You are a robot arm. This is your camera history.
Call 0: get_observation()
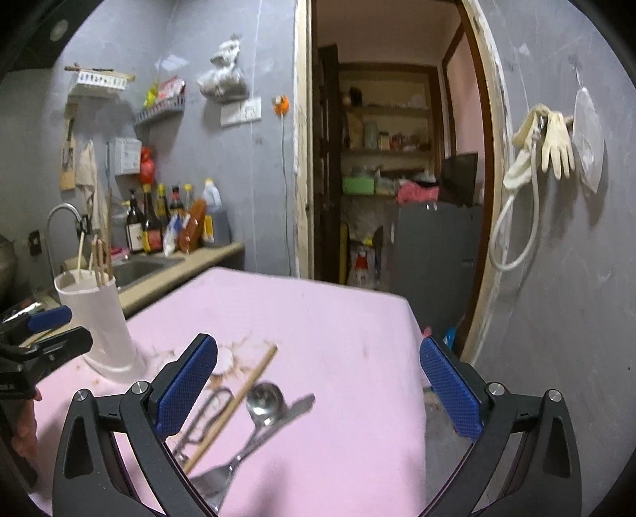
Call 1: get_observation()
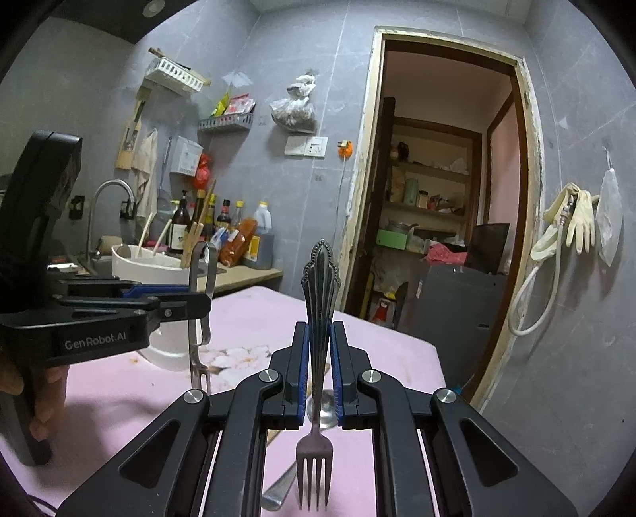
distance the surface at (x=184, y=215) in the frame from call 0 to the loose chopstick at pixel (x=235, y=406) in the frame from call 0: 79.5 centimetres
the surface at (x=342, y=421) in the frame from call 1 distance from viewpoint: 6.8 centimetres
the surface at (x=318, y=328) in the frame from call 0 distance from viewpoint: 36.6 centimetres
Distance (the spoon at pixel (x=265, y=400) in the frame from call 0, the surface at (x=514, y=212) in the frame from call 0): 89.6 centimetres
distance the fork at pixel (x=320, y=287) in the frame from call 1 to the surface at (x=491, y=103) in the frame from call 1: 229.7 centimetres
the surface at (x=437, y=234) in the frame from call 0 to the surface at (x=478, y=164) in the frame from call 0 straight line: 46.7 centimetres
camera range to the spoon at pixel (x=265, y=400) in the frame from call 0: 21.2 centimetres
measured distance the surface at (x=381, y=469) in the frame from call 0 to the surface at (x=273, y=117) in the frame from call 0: 93.1 centimetres
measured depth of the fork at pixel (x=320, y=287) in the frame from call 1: 12.4 centimetres
